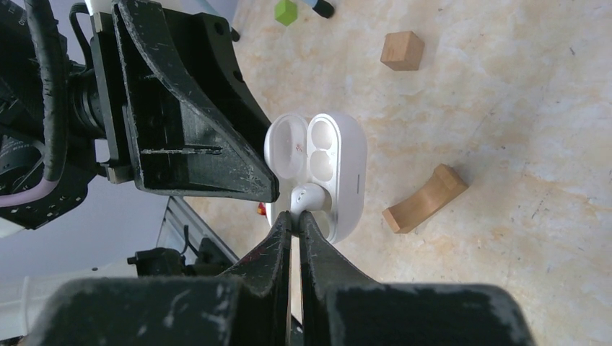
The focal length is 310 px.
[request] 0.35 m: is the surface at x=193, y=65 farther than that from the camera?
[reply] No
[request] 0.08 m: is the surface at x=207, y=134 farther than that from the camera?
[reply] Yes
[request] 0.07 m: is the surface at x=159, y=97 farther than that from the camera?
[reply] Yes
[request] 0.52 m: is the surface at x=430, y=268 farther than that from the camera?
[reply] No
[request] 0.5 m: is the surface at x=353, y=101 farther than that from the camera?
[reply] No
